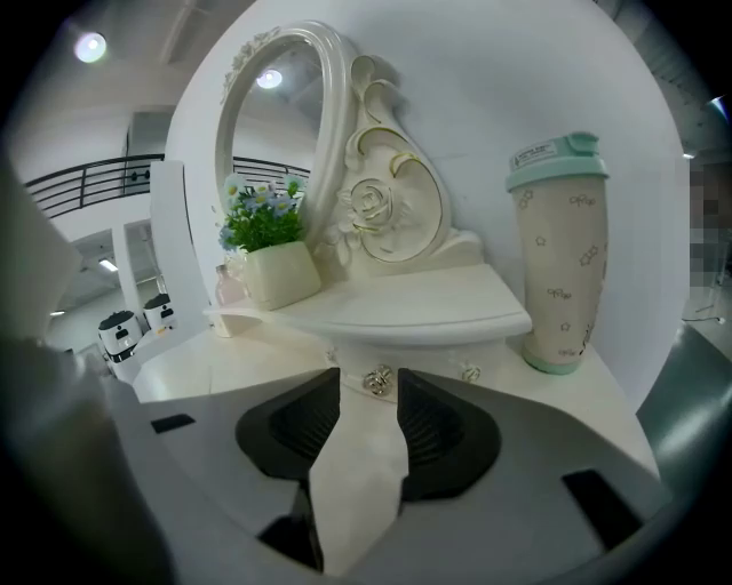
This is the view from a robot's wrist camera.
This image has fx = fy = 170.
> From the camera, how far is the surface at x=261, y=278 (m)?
0.194 m
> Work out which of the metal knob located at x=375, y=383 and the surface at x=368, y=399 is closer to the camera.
the metal knob located at x=375, y=383
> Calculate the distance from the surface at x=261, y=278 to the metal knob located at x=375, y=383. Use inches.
6.9 in
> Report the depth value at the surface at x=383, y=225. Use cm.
20.2 cm
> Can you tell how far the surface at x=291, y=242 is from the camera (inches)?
8.3 in
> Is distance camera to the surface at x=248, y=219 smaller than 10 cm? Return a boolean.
false
